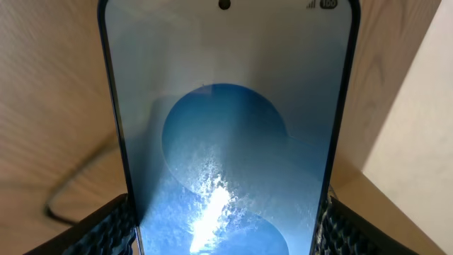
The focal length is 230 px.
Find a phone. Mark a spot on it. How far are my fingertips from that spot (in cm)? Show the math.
Where the fingertips would meet: at (226, 209), depth ~ 9.5 cm
Phone: at (228, 68), depth ~ 7.0 cm
Forward = object depth - fingertip depth = 7.0 - 9.5 = -2.5 cm
Right of the fingertips ~ 0.1 cm
Down from the fingertips ~ -5.2 cm
Straight-line distance = sqrt(forward**2 + right**2 + down**2) = sqrt((-2.5)**2 + 0.1**2 + (-5.2)**2) = 5.8 cm
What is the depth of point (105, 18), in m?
0.07
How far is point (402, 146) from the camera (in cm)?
59.2
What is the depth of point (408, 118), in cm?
51.8
